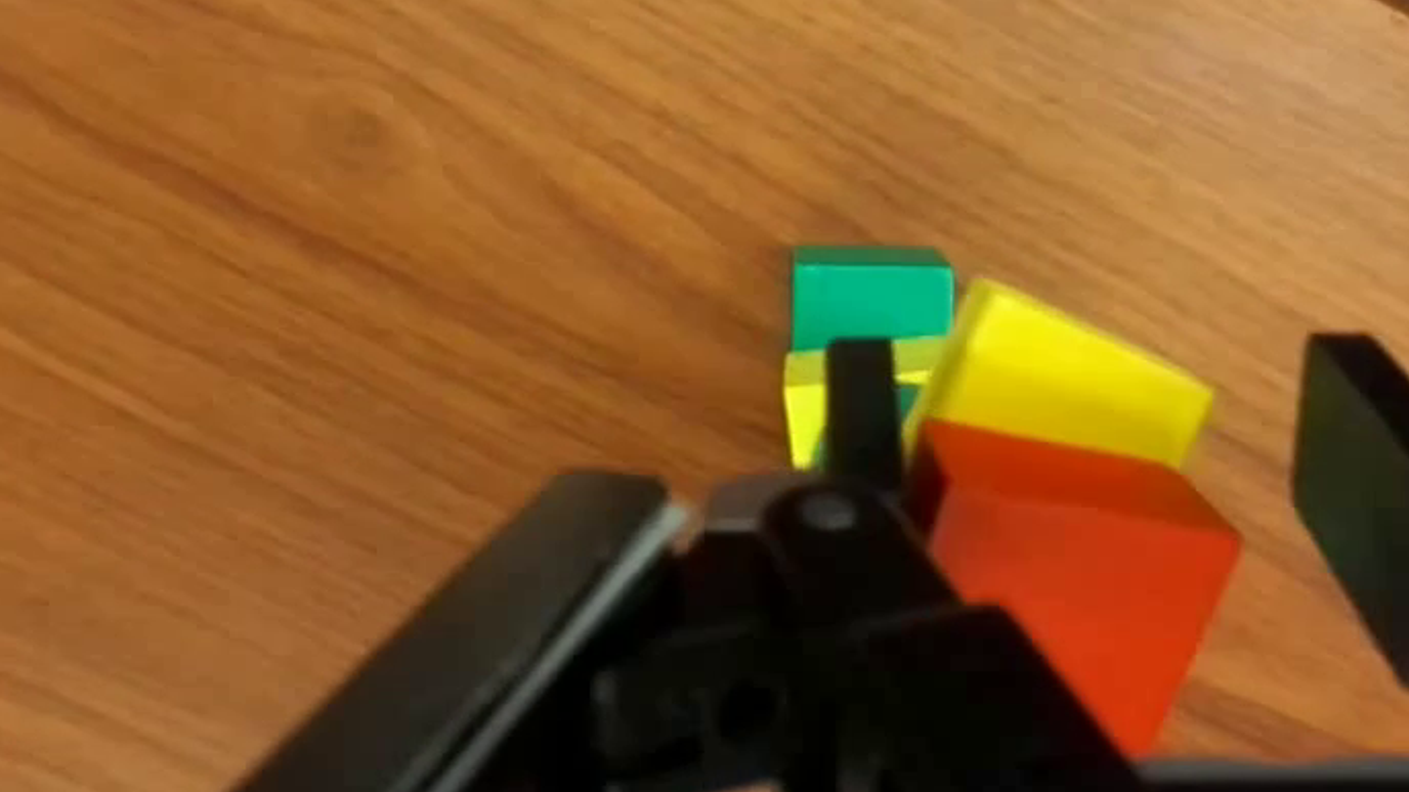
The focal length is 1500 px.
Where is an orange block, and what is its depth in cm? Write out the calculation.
Position in the image: (1082, 541)
Endpoints: (951, 422), (1195, 654)
Size in the image = √((1195 - 951)² + (654 - 422)²) = 337 px
Real size ≈ 3.5 cm
Distance from the camera = focal length × real size / size in the image = 1500 × 3.5 / 337 = 15.6 cm
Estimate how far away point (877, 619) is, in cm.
10.4
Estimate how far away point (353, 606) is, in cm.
31.1
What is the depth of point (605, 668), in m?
0.107
